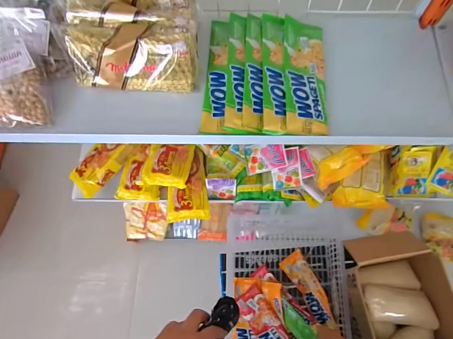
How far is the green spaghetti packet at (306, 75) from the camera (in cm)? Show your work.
Opposite edges: (303, 23), (307, 135)
True span ≈ 20.8 cm
Apparent span = √((307 - 303)² + (135 - 23)²) = 112 px
Focal length ≈ 300 px
Distance = focal length × true span / apparent span = 300 × 20.8 / 112 = 55.7 cm
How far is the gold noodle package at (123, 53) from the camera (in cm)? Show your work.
Opposite edges: (67, 53), (197, 58)
True span ≈ 22.4 cm
Apparent span = √((197 - 67)² + (58 - 53)²) = 130 px
Distance = focal length × true span / apparent span = 300 × 22.4 / 130 = 51.7 cm
